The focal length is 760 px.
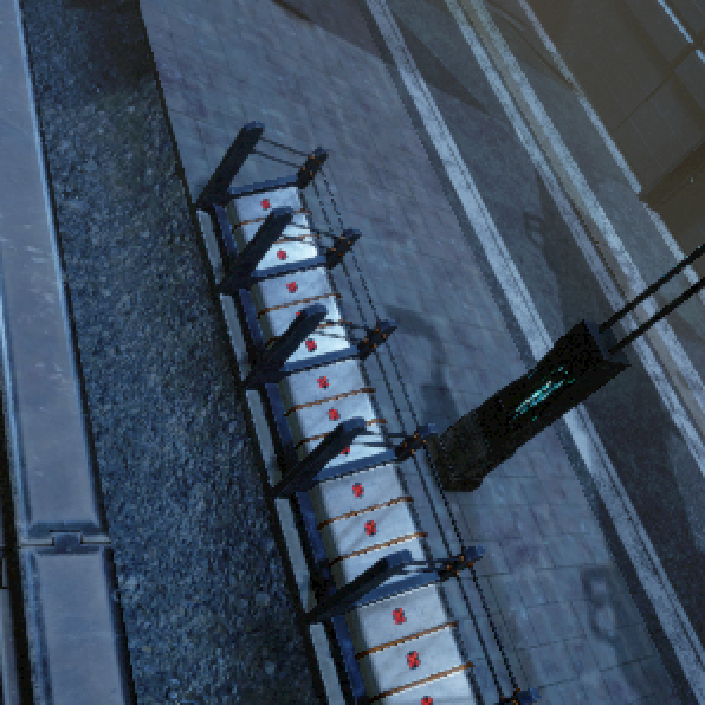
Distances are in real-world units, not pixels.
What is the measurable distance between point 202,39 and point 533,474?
755 centimetres

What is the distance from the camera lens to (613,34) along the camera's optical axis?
22.6 metres

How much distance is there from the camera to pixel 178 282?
8.53 meters

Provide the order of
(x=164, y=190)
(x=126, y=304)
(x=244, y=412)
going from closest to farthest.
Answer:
(x=244, y=412)
(x=126, y=304)
(x=164, y=190)

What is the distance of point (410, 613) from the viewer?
246 inches

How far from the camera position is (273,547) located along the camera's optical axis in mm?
6778

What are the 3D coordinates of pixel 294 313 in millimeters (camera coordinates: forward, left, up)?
(7963, 558, 366)

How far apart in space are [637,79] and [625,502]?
15551 mm

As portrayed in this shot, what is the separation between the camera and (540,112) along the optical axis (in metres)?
19.1

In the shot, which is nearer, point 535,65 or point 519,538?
point 519,538

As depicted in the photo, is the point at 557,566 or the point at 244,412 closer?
the point at 244,412

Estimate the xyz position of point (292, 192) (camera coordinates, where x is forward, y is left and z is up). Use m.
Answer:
(8.86, 0.63, 1.76)

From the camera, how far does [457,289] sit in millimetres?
11296

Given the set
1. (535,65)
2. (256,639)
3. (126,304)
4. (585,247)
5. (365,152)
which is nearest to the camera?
(256,639)

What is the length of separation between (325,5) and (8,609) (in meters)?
12.2

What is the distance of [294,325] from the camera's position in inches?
275

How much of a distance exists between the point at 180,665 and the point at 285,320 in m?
3.44

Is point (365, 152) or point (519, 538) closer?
point (519, 538)

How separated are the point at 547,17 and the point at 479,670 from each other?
22.9m

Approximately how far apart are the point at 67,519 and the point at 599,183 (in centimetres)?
1610

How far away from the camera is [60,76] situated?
10380mm

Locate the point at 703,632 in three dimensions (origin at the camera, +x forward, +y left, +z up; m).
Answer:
(9.65, -4.83, -3.85)

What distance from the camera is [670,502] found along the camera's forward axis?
11261 millimetres
